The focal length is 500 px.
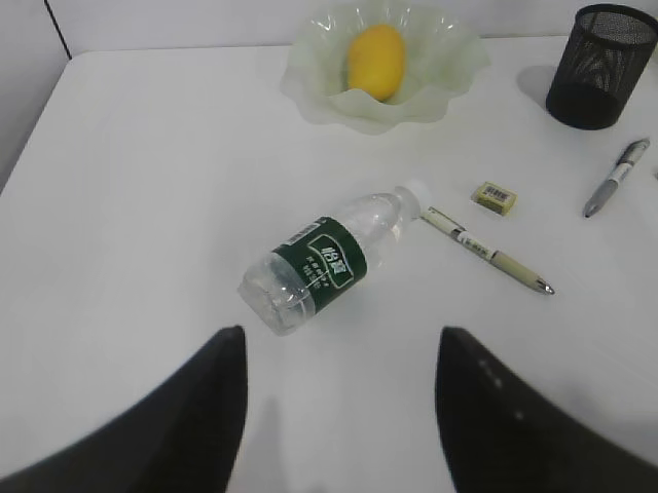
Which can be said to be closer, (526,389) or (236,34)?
(526,389)

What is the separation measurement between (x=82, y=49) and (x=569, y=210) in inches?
23.85

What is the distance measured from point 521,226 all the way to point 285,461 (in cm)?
28.5

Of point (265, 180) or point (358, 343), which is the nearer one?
point (358, 343)

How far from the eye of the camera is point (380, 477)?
323 mm

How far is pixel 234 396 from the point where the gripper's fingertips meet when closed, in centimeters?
2.6

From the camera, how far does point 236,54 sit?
0.65m

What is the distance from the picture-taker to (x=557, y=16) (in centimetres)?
65.8

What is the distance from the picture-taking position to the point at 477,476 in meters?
0.09

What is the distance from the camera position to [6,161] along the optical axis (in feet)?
1.96

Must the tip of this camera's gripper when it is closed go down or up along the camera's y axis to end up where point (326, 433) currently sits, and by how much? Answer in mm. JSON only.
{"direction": "down", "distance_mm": 103}

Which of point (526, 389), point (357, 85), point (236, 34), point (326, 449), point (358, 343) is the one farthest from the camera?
point (236, 34)

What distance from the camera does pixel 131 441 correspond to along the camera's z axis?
0.237 ft

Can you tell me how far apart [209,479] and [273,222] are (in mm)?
377

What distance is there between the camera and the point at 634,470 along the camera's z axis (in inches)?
2.57

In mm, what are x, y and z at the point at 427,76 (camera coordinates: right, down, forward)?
(116, -180, 603)

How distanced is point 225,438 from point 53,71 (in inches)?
26.65

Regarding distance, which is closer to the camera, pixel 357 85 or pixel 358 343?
pixel 358 343

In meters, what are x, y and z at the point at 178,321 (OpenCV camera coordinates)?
(-0.118, 0.074, 0.398)

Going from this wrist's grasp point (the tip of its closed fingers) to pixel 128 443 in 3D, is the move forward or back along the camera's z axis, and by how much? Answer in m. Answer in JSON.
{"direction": "back", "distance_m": 0.048}

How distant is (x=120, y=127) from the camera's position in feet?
1.82

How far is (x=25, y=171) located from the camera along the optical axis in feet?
1.68

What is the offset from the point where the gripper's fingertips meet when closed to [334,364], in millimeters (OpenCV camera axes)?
(1, 65, 253)

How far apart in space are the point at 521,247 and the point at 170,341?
0.30 meters

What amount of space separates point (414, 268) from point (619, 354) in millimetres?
162

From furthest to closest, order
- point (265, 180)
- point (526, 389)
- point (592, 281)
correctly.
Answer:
point (265, 180)
point (592, 281)
point (526, 389)

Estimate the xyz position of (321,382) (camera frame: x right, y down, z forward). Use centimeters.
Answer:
(-0.6, 11.1, 36.4)
